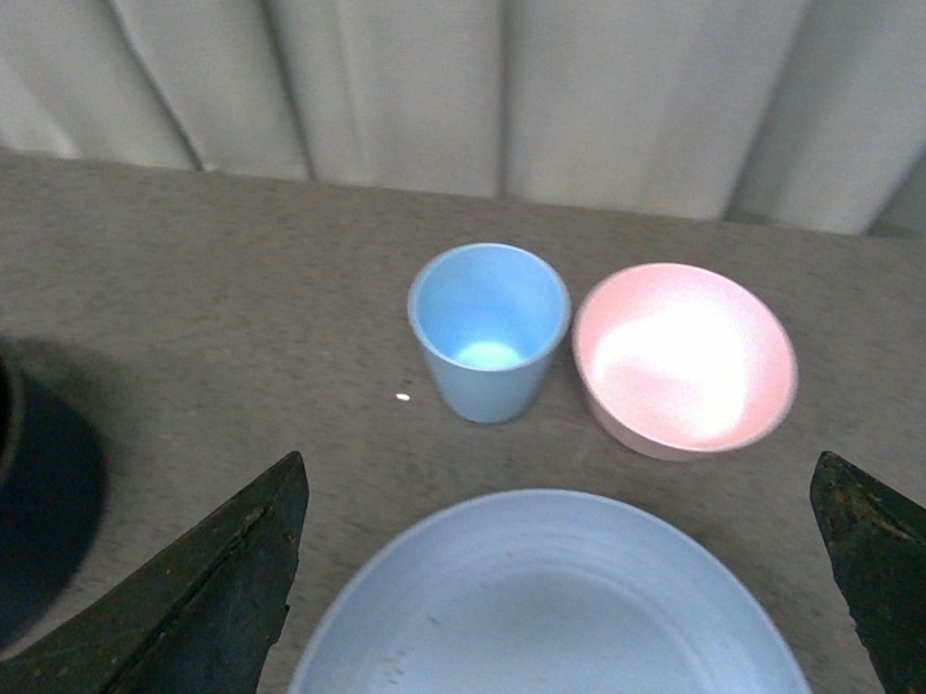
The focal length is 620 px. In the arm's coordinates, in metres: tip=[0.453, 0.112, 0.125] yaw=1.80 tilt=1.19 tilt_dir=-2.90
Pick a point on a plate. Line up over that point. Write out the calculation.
Plate: pixel (534, 592)
Going straight down, the gripper lands at: (519, 687)
Offset right in the image ≈ 0.007 m
Offset up in the image ≈ 0.039 m
Image right, in the arm's axes = (cos(yaw), sin(yaw)) = (cos(1.80), sin(1.80)) = (-0.227, 0.974)
Image up, in the arm's axes = (-sin(yaw), cos(yaw)) = (-0.974, -0.227)
Move = offset right · image right + offset up · image up = 0.007 · (-0.227, 0.974) + 0.039 · (-0.974, -0.227) = (-0.040, -0.002) m
New position = tip + move = (0.453, 0.112) + (-0.040, -0.002) = (0.413, 0.110) m
Length of the move = √((-0.040)² + (-0.002)²) = 0.040 m
Lined up before the move (within 0.02 m)? 0.040 ≥ 0.02, so no
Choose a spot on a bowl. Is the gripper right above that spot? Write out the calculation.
Bowl: pixel (685, 357)
Going straight down, the gripper lands at: (519, 687)
Offset right in the image ≈ 0.103 m
Offset up in the image ≈ 0.179 m
Image right, in the arm's axes = (cos(yaw), sin(yaw)) = (cos(1.80), sin(1.80)) = (-0.227, 0.974)
Image up, in the arm's axes = (-sin(yaw), cos(yaw)) = (-0.974, -0.227)
Move = offset right · image right + offset up · image up = 0.103 · (-0.227, 0.974) + 0.179 · (-0.974, -0.227) = (-0.198, 0.060) m
New position = tip + move = (0.453, 0.112) + (-0.198, 0.060) = (0.255, 0.172) m
Length of the move = √((-0.198)² + 0.060²) = 0.207 m
Lined up (within 0.02 m)? 0.207 ≥ 0.02, so no
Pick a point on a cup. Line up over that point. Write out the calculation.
Cup: pixel (489, 306)
Going straight down, the gripper lands at: (519, 687)
Offset right in the image ≈ -0.017 m
Offset up in the image ≈ 0.184 m
Image right, in the arm's axes = (cos(yaw), sin(yaw)) = (cos(1.80), sin(1.80)) = (-0.227, 0.974)
Image up, in the arm's axes = (-sin(yaw), cos(yaw)) = (-0.974, -0.227)
Move = offset right · image right + offset up · image up = -0.017 · (-0.227, 0.974) + 0.184 · (-0.974, -0.227) = (-0.175, -0.058) m
New position = tip + move = (0.453, 0.112) + (-0.175, -0.058) = (0.278, 0.054) m
Length of the move = √((-0.175)² + (-0.058)²) = 0.184 m
Lined up before the move (within 0.02 m)? 0.184 ≥ 0.02, so no
